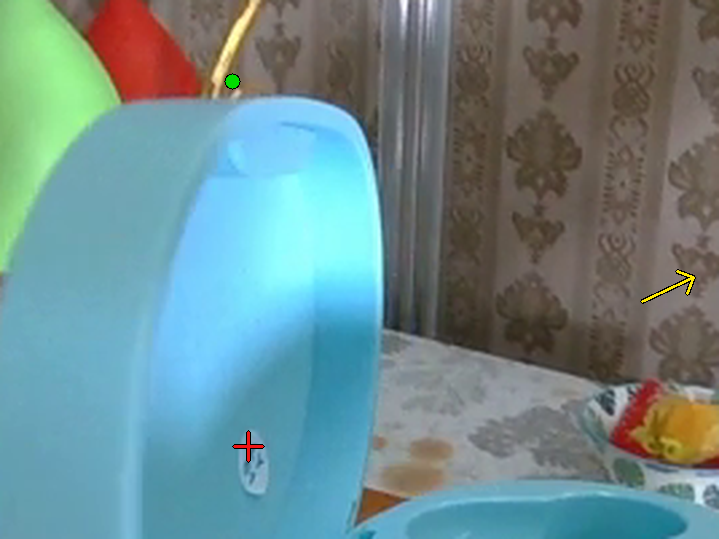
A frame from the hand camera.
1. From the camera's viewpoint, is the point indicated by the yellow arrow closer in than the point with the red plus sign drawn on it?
no
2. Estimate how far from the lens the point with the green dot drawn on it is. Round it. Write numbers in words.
seventy-four centimetres
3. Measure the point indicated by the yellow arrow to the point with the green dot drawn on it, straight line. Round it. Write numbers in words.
thirty-seven centimetres
